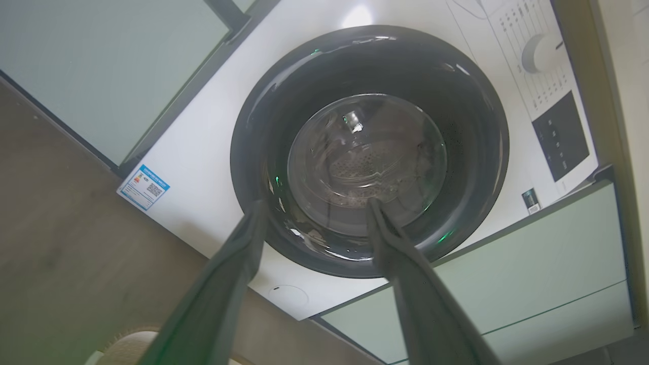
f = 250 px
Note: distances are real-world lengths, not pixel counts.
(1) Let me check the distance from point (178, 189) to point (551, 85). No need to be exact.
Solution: Approx. 28 inches
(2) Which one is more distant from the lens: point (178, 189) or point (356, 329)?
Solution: Point (356, 329)
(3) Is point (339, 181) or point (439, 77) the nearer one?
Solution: Point (439, 77)
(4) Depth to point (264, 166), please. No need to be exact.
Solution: Approx. 18 inches
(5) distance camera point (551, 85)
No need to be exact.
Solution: Approx. 16 inches
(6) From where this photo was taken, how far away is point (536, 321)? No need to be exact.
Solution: Approx. 29 inches
